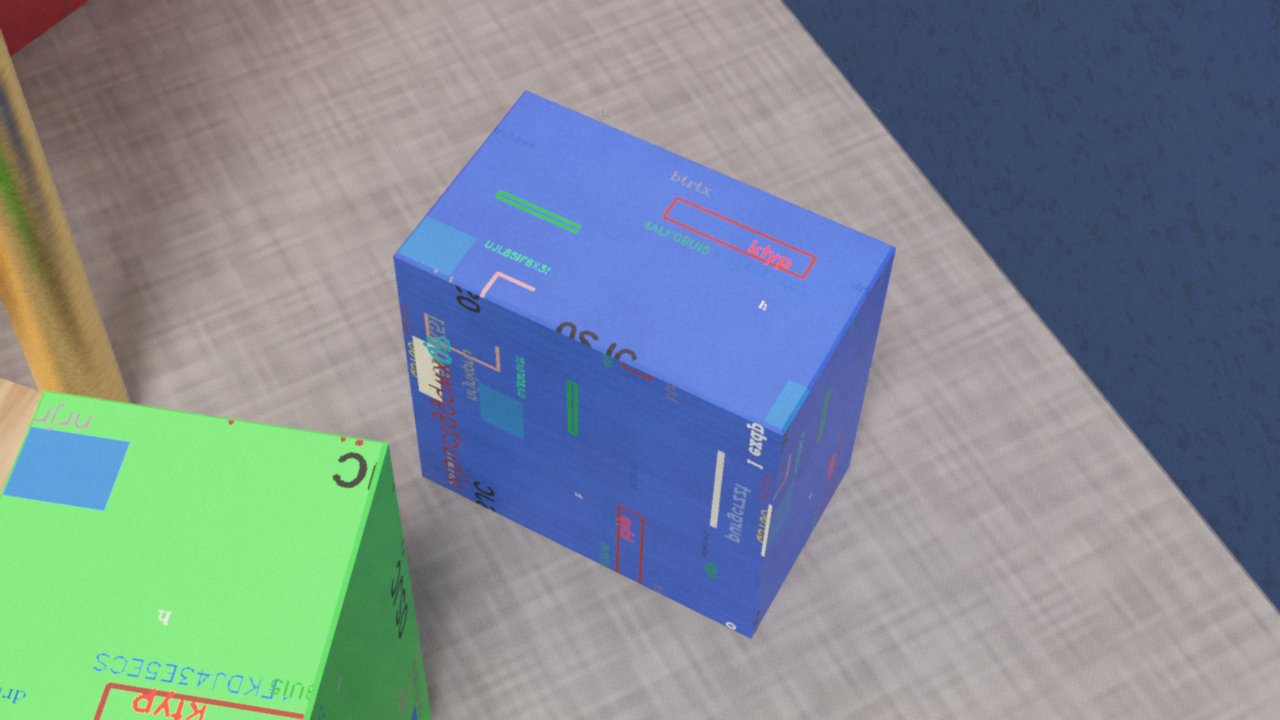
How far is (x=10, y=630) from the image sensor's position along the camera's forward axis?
1.023 ft

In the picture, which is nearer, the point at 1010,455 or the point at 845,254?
the point at 845,254

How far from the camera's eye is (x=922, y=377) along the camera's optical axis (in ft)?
1.621

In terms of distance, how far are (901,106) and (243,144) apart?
319 millimetres

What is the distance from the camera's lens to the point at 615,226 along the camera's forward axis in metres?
0.405

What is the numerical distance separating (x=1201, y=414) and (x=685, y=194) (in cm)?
31.1

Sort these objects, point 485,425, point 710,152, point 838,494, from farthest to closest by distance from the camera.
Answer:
point 710,152
point 838,494
point 485,425

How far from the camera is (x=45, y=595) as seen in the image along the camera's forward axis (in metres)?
0.316

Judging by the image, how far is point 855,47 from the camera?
2.564 ft

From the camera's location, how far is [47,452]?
0.332 meters

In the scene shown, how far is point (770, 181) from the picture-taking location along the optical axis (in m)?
0.531

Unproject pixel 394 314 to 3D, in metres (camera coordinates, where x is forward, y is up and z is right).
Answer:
(0.502, 0.012, -0.065)

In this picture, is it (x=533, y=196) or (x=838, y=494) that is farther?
(x=838, y=494)

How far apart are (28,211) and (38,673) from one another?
0.127 meters

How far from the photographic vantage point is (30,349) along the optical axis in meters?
0.438

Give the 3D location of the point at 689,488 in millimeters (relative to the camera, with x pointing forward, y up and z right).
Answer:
(410, -28, 11)

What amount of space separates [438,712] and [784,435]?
0.116m
